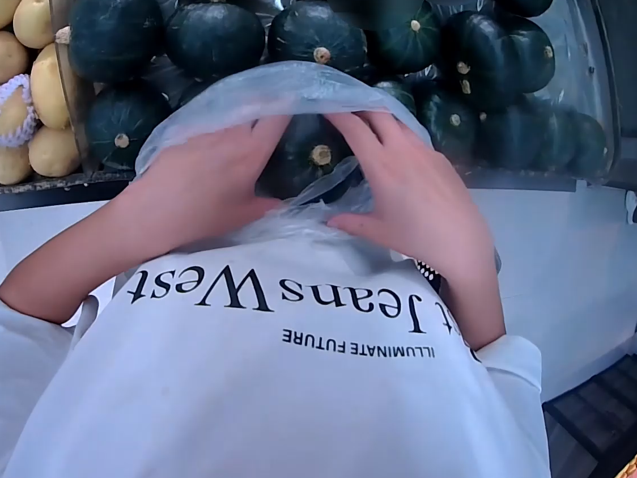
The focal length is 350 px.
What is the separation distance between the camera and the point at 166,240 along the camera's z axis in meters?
0.217

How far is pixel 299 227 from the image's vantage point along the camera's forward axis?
0.914 feet

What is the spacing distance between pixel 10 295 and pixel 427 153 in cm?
35.4

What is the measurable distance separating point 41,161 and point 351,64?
1.023 feet

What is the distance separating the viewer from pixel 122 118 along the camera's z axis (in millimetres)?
246

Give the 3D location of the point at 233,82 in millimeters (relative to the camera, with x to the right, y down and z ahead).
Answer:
(-55, -107, 216)

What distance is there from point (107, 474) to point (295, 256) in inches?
7.11

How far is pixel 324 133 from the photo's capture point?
0.904ft

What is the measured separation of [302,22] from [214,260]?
19.6cm

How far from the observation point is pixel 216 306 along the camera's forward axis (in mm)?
176

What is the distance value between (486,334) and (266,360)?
226mm

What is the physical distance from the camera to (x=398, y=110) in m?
0.247

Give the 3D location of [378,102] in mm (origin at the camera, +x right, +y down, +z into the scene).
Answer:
(47, -98, 238)

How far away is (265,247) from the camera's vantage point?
0.796 ft

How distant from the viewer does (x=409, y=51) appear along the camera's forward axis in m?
0.288

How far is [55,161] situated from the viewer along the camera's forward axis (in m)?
0.265

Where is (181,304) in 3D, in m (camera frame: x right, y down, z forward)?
(-0.073, 0.036, 0.176)
